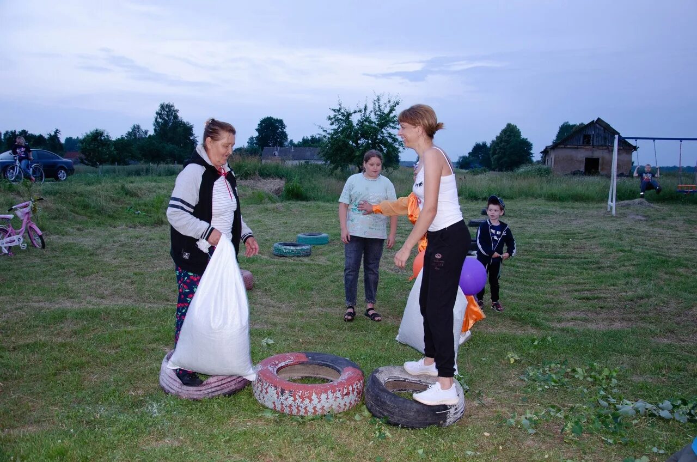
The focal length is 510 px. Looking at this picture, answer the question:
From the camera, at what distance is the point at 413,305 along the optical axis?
187 inches

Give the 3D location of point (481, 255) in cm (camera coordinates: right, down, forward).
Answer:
(165, 30, 631)

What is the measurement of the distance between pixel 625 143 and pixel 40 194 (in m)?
34.5

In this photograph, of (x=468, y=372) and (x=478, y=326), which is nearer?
(x=468, y=372)

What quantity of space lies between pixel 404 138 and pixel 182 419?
237cm

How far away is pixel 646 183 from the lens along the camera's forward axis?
19.2 m

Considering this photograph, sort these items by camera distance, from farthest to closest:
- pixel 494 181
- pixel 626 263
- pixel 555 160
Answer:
pixel 555 160 > pixel 494 181 > pixel 626 263

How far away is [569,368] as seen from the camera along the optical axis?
4.46m

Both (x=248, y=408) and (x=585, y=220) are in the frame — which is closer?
(x=248, y=408)

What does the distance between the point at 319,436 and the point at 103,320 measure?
3510 mm

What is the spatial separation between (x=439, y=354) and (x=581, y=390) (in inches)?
57.5

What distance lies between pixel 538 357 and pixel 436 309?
2.07 meters

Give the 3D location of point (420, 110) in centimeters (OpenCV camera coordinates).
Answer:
(47, -79, 333)

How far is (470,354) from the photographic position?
191 inches

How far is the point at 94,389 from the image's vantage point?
12.5 feet

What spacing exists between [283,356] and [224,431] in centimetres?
94

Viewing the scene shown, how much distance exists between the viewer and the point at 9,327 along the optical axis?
5.29m

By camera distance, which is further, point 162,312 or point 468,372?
point 162,312

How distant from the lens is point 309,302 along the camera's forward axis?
265 inches

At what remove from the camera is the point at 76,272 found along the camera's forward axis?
8039 millimetres

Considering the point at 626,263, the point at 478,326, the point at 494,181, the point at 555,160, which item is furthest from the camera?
the point at 555,160

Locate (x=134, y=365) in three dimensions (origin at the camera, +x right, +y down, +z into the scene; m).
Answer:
(-1.81, 1.14, 4.32)

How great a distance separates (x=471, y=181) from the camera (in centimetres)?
2330
